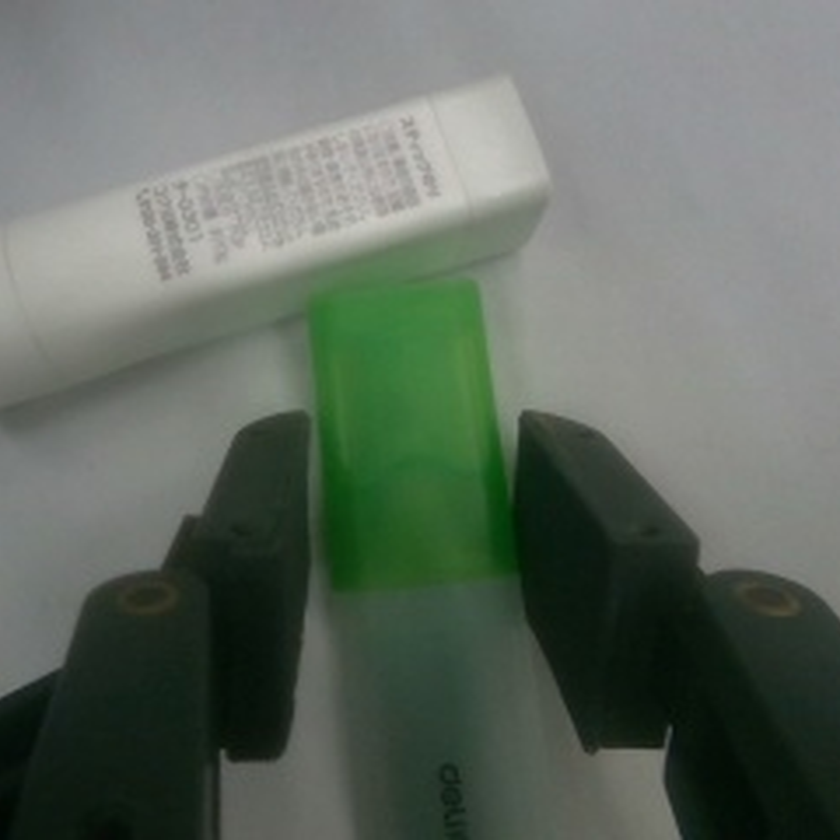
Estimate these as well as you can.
| grip width for the green cap at (411, 439) | 2 centimetres |
| the green cap at (411, 439) longest dimension | 4 centimetres |
| the white tube at (19, 306)–the green cap at (411, 439) distance | 5 centimetres |
